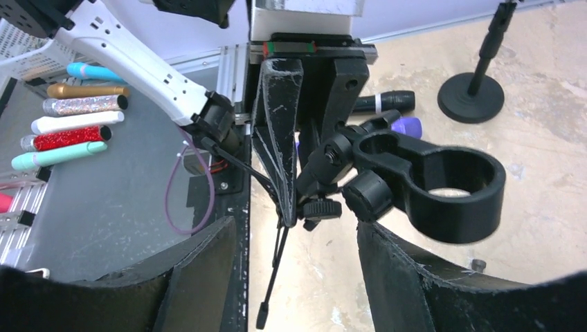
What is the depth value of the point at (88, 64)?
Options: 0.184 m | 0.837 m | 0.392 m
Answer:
0.837 m
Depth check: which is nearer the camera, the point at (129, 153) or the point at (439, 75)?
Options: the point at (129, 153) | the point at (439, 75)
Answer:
the point at (439, 75)
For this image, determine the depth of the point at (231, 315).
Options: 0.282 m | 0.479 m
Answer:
0.479 m
